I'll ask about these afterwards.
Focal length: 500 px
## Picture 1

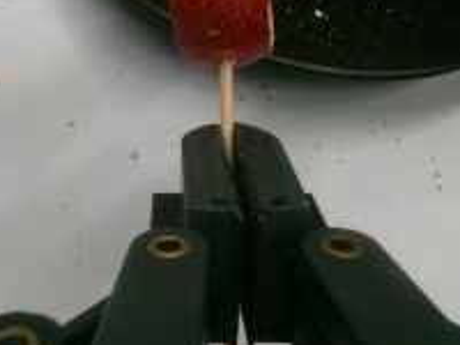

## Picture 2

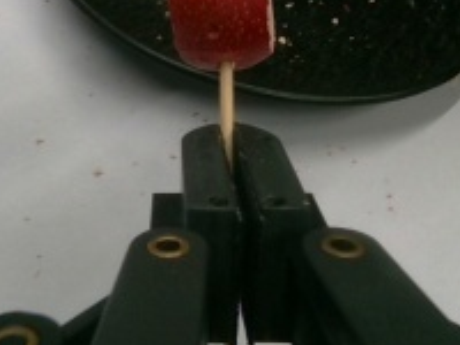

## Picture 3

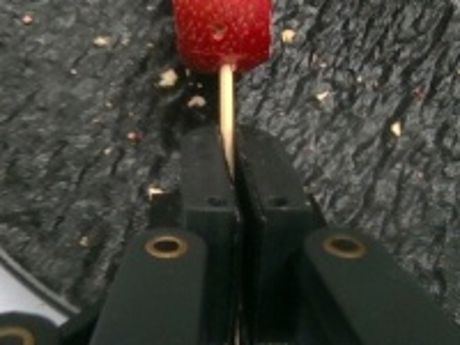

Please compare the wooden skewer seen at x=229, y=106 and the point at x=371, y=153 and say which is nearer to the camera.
The wooden skewer seen at x=229, y=106.
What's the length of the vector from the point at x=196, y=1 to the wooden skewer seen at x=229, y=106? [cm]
Somewhere around 2.2 centimeters.
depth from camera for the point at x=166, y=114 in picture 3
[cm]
12.5 centimeters.
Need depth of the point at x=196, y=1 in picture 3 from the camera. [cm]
About 9.3 centimeters.
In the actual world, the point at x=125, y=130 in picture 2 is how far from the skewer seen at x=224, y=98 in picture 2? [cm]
My estimate is 8.3 centimeters.
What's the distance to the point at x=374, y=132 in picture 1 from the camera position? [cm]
Close to 18.5 centimeters.
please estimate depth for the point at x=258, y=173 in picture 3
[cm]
Somewhere near 8.7 centimeters.
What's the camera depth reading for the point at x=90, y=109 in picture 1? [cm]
It's roughly 16.4 centimeters from the lens.
